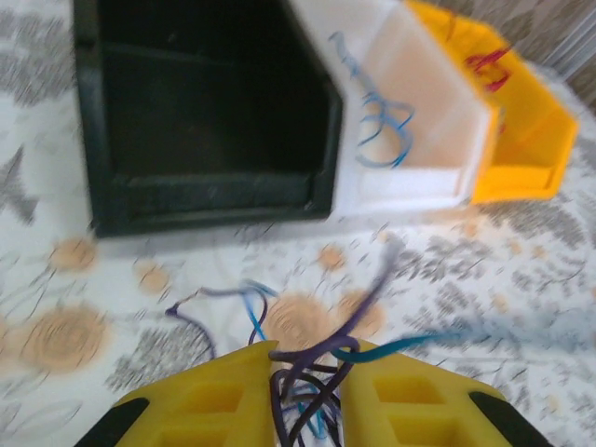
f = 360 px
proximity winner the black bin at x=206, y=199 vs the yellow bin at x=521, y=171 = the black bin
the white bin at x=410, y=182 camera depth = 23.1 centimetres
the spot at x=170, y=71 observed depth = 26.2 centimetres
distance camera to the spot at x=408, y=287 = 23.8 centimetres
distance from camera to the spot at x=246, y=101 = 27.3 centimetres
